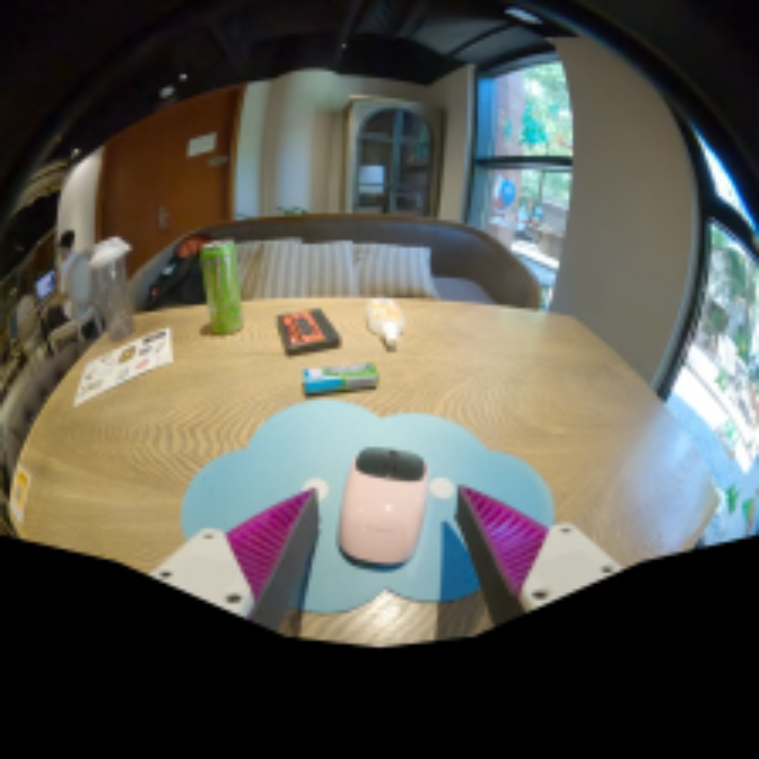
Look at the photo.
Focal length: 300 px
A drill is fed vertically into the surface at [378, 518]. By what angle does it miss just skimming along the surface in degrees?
68 degrees.
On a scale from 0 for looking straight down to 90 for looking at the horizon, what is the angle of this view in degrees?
55 degrees.
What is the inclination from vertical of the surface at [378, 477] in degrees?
83 degrees.
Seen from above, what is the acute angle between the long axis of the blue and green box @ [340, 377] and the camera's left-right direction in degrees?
16 degrees.
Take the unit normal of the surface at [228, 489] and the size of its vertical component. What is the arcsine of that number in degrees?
90 degrees.
